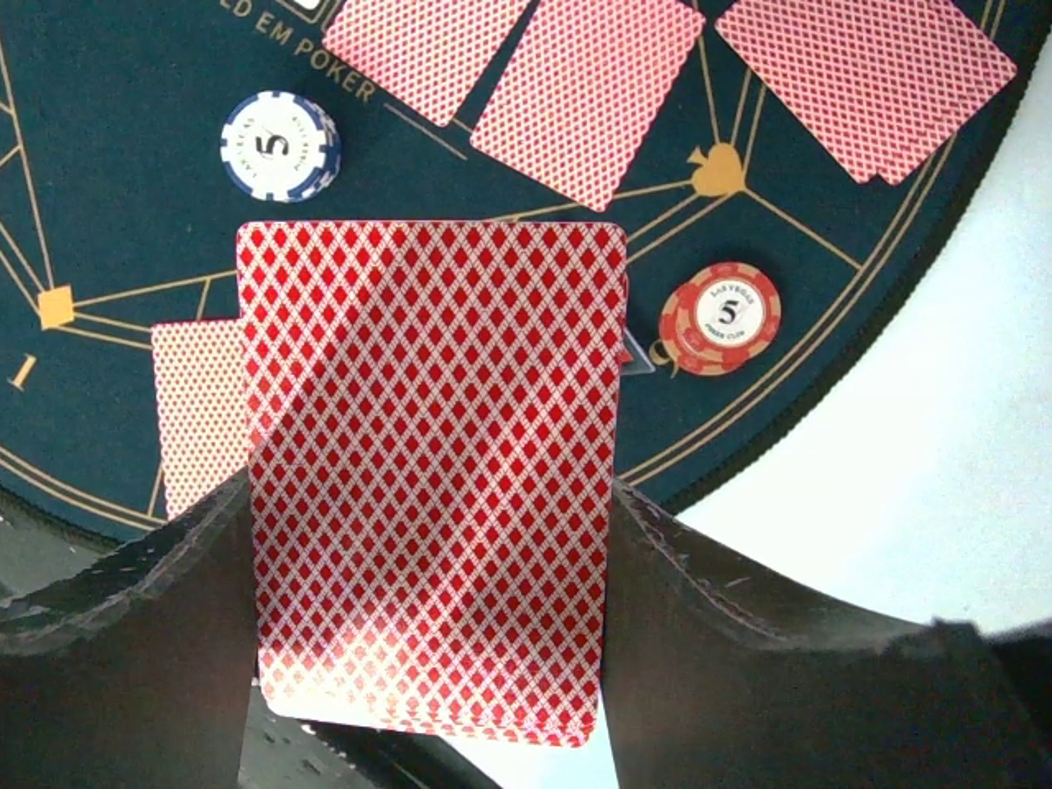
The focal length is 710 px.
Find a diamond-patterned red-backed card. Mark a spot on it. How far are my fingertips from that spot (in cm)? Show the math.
Where the fingertips would meet: pixel (424, 480), depth ≈ 14.9 cm
Diamond-patterned red-backed card: pixel (434, 327), depth ≈ 11.4 cm
Ahead = object depth - fingertip depth = 11.4 - 14.9 = -3.5 cm
Right of the fingertips ≈ 0.2 cm
Down from the fingertips ≈ -2.9 cm
Total distance = √(ahead² + right² + down²) = √((-3.5)² + 0.2² + (-2.9)²) = 4.5 cm
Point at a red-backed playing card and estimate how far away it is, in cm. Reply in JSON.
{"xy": [198, 349], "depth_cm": 30.7}
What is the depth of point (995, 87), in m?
0.276
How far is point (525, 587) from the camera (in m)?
0.122
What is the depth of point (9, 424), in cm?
31.5
